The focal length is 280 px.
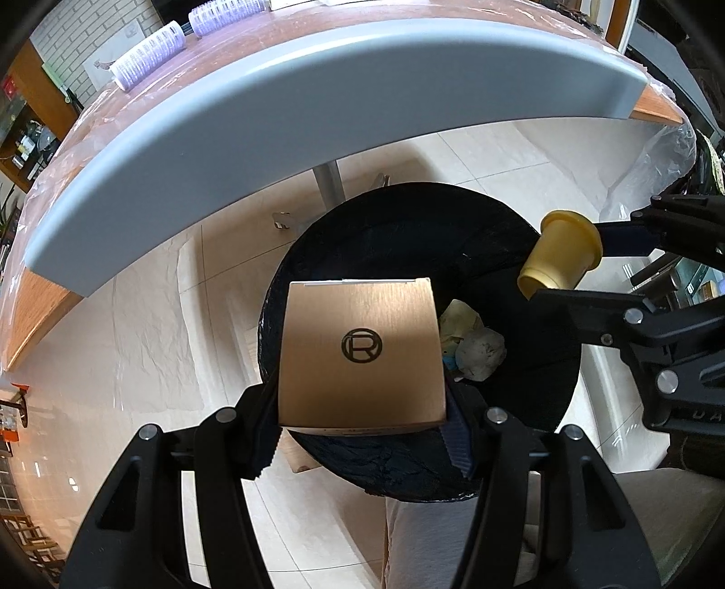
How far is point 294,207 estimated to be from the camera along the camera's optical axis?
3.472 ft

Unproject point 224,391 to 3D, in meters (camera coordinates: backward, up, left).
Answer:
(-0.848, -0.331, 0.472)

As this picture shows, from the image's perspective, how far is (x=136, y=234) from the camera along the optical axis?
0.065 m

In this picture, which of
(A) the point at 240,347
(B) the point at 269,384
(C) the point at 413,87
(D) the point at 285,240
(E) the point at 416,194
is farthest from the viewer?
(D) the point at 285,240

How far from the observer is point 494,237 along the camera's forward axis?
0.711ft

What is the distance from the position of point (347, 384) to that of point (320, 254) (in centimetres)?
14.5

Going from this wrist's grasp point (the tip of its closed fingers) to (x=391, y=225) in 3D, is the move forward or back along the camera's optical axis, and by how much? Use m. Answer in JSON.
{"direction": "forward", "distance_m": 0.101}

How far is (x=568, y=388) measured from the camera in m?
0.146

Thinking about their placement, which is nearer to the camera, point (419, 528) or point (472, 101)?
point (472, 101)

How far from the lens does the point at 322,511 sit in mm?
693

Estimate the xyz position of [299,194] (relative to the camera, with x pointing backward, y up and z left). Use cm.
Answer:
(-107.4, 42.0, 24.7)

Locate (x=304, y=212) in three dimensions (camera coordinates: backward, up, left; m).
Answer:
(-1.043, 0.327, 0.215)

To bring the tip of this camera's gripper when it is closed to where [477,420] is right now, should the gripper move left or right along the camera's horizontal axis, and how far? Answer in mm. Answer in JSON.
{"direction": "right", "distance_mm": 36}

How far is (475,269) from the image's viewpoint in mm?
264

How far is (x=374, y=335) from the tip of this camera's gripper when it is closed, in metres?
0.040

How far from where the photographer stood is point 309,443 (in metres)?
0.163

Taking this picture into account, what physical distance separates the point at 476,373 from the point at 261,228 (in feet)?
3.297

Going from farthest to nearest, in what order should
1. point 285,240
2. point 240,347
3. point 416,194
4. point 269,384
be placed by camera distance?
point 285,240 → point 240,347 → point 416,194 → point 269,384

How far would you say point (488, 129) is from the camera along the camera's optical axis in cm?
109.6

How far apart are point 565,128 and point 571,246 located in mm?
1782

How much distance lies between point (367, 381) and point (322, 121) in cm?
7.9

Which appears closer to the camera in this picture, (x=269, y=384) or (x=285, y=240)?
(x=269, y=384)

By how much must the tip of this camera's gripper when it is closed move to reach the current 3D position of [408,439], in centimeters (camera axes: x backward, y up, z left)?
(-10.4, -10.0, -4.7)

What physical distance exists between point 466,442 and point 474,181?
1139 millimetres

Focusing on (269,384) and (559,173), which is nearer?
(269,384)

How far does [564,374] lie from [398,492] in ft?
0.471

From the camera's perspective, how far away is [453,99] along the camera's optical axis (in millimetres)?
64
